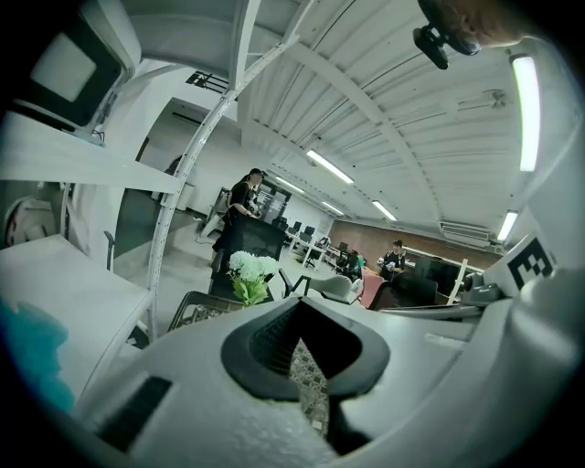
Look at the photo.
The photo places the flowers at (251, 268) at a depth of 30 cm.
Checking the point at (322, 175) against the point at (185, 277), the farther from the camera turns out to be the point at (322, 175).
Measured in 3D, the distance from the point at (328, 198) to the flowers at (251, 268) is 500 cm.
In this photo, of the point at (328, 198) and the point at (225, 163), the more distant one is the point at (328, 198).
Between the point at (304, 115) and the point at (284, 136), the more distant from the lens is the point at (284, 136).
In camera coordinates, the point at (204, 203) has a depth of 345 cm.
